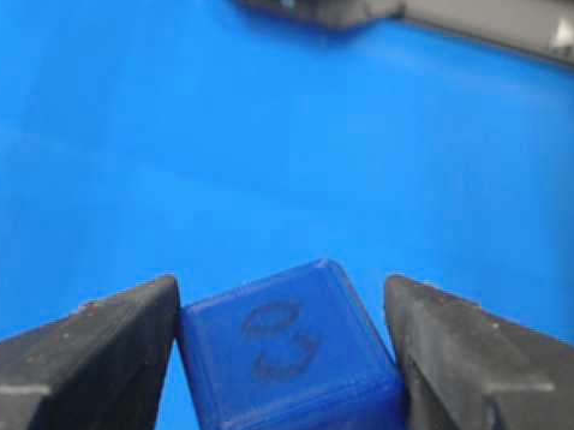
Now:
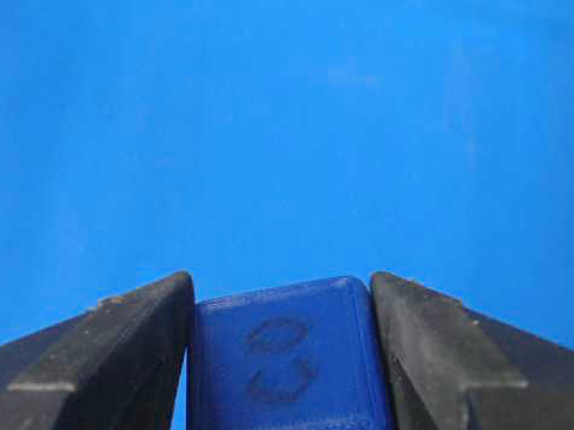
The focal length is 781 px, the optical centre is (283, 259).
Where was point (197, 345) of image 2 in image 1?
moved
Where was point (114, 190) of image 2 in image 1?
hidden
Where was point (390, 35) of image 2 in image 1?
[295, 224]
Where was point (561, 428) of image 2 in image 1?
on the gripper
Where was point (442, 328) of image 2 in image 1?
on the gripper
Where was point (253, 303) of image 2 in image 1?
moved
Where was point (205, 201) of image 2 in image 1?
hidden
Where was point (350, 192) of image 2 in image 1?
hidden
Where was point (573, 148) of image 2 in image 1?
hidden
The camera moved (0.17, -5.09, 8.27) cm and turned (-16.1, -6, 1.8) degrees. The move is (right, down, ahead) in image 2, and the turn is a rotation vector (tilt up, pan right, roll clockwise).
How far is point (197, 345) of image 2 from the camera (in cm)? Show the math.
Same point in image 1: it moved, so can't triangulate
Estimated depth ≈ 13.8 cm
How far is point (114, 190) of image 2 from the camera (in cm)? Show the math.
Same point in image 1: hidden, so can't triangulate
Estimated depth ≈ 36.1 cm
